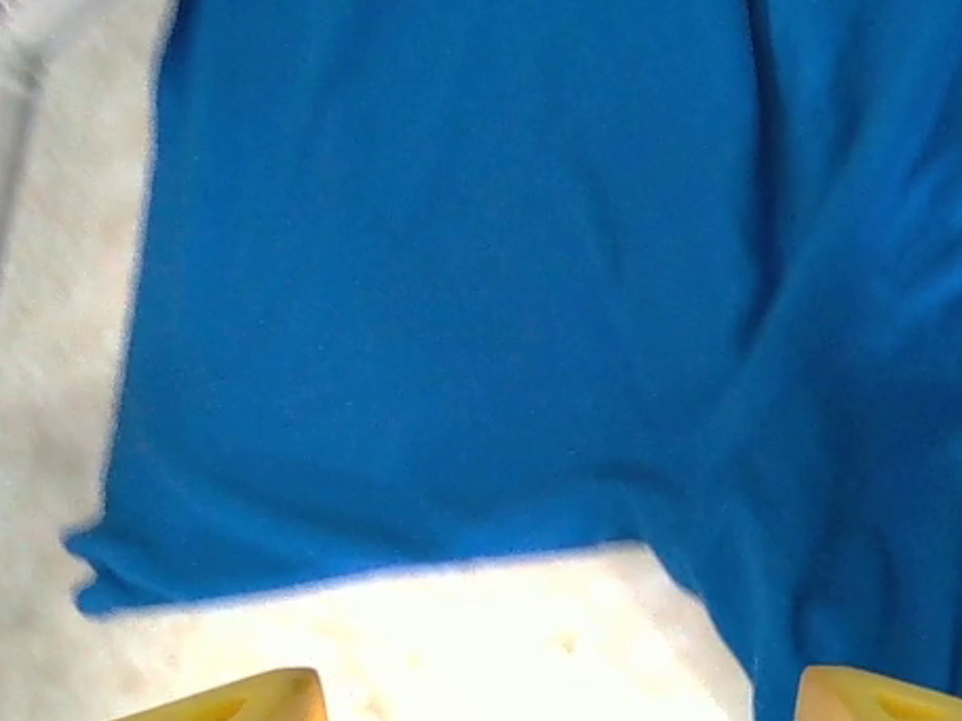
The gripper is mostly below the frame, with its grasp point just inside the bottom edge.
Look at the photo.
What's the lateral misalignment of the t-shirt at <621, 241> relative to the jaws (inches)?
About 1.0 in right, I think.
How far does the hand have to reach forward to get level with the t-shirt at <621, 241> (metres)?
The t-shirt at <621, 241> is 0.248 m ahead.
